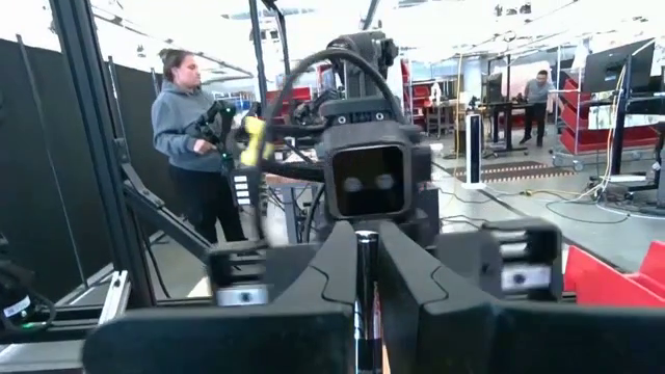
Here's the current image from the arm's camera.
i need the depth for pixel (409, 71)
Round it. 446 centimetres
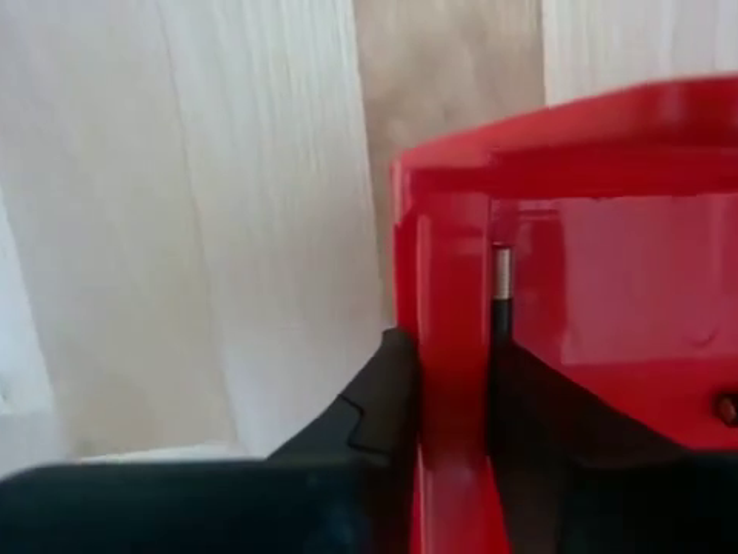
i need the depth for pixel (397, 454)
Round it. 6 centimetres
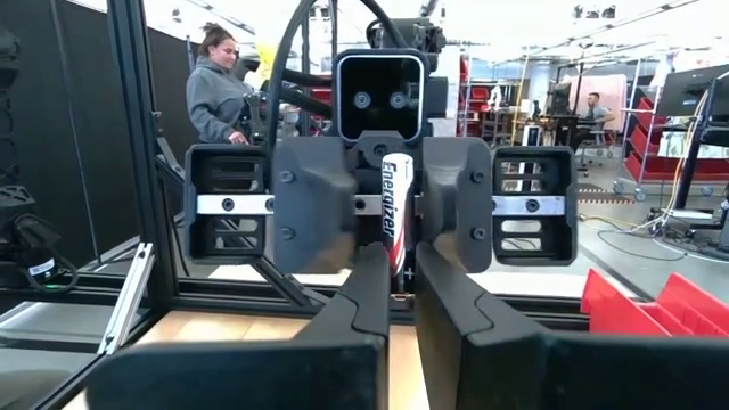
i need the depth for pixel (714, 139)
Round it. 280 centimetres
